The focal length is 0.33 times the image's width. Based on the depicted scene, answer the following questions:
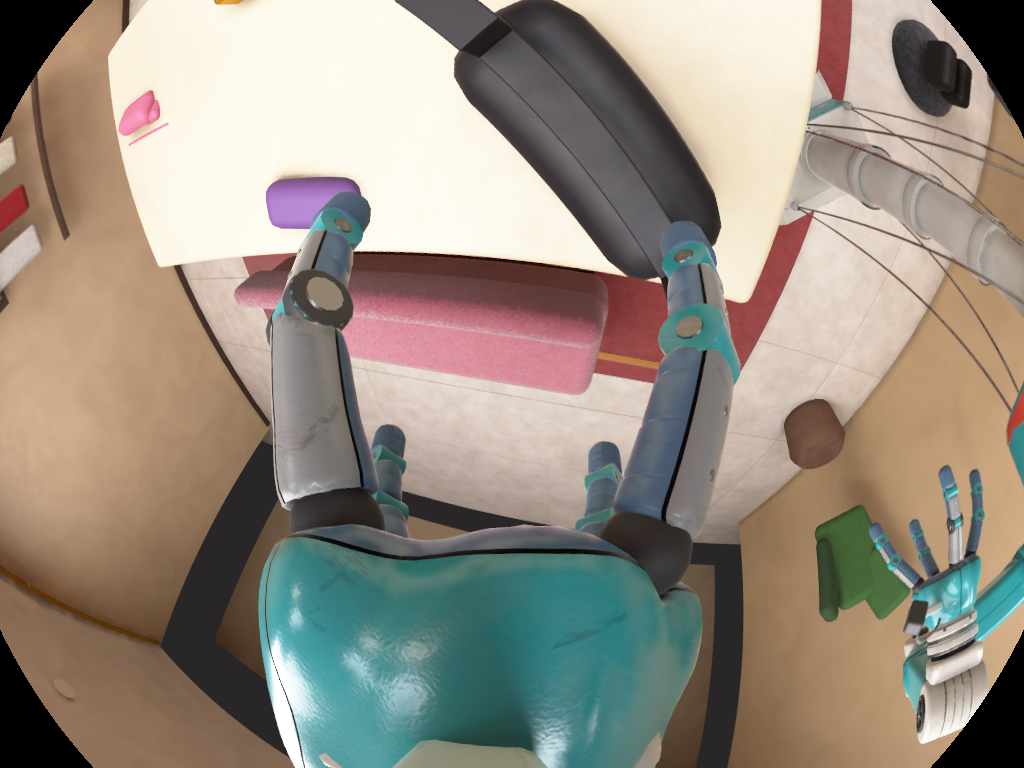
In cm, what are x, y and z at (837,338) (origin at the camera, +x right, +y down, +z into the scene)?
(166.6, -23.3, 117.8)

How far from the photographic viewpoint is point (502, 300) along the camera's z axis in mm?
818

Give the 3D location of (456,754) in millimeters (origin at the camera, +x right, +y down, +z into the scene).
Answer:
(-4, 29, 15)

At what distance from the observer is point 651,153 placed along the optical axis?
0.247 m

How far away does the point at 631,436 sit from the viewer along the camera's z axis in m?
2.048

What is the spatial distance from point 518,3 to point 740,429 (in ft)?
7.341

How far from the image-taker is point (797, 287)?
110.3cm

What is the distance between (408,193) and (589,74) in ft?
1.200

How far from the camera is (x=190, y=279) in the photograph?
1.886 metres

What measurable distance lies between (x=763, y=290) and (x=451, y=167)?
138.2 cm

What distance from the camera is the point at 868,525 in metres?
0.941

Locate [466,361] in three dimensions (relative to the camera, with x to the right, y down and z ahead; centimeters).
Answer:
(-15.7, -7.8, 117.6)

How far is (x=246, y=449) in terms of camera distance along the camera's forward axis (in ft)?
9.686

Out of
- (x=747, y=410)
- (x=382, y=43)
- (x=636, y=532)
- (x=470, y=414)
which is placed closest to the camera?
(x=636, y=532)

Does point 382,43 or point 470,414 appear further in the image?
point 470,414

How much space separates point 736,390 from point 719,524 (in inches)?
75.68

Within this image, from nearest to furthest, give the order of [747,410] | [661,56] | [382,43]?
[661,56], [382,43], [747,410]

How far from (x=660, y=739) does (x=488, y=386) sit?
1.979 metres

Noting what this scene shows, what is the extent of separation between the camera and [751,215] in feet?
1.244

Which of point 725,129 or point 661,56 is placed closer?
point 661,56

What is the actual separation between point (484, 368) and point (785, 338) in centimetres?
144.7

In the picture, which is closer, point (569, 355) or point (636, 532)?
point (636, 532)

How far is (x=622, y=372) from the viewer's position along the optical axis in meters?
1.683
